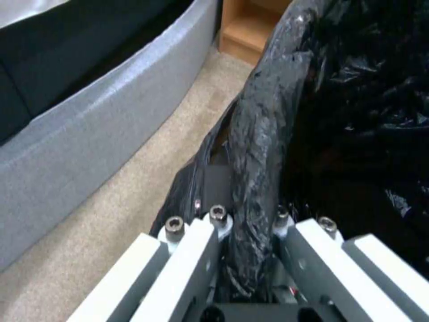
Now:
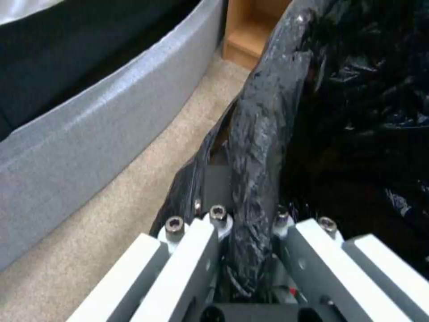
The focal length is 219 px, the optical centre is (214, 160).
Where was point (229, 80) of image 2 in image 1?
[227, 72]
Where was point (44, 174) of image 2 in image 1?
[61, 160]
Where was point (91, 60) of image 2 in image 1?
[101, 52]
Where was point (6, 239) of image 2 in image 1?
[27, 223]
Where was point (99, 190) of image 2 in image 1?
[109, 177]
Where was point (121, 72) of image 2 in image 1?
[128, 63]
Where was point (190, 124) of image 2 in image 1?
[191, 113]
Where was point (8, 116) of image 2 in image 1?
[28, 104]
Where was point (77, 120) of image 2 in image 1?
[91, 109]
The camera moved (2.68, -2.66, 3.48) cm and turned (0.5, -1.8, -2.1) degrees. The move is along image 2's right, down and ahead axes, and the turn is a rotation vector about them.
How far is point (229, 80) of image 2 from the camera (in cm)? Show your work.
Same point in image 1: (227, 72)
Lens distortion: small, but non-square pixels can throw off triangulation
Depth by eye ≈ 81.8 cm
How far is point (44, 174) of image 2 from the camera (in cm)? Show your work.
Same point in image 1: (61, 160)
Lens distortion: small
Corrected for the turn = (61, 160) rotated by (-0.5, 1.8, 2.1) degrees = (71, 157)
Shift in x = 71 - 44 = 27 px
Pixels from centre = 71 - 214 = -143 px
Depth = (focal length × move right - pixels from centre × move ahead) / shift = (219 × 2.68 - (-143) × 3.48) / 27 = (586.92 - (-497.64)) / 27 = 1084.56 / 27 = 40.2 cm
